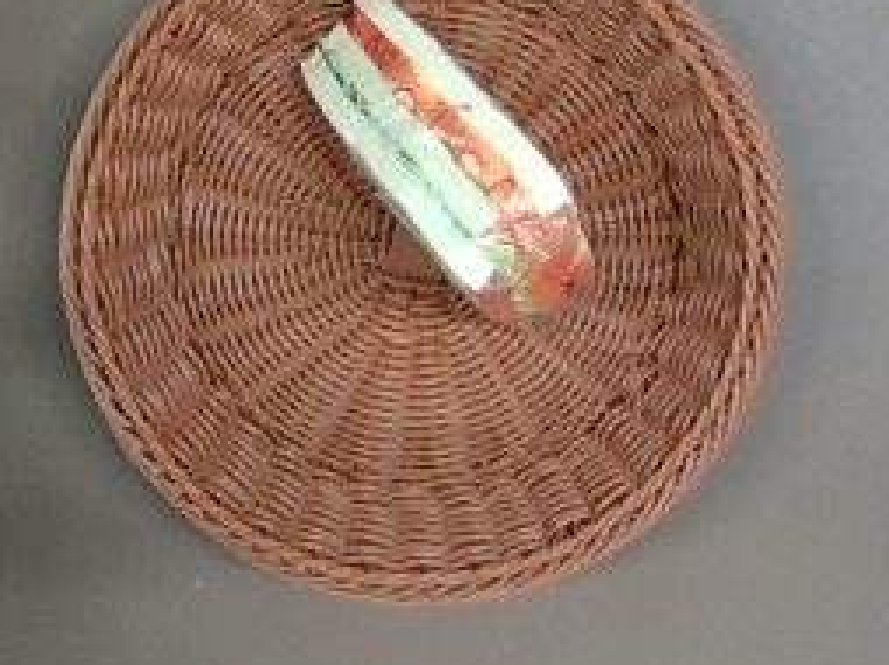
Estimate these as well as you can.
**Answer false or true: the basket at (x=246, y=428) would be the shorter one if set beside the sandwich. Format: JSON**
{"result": "false"}

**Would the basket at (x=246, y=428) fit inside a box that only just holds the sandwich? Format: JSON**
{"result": "no"}

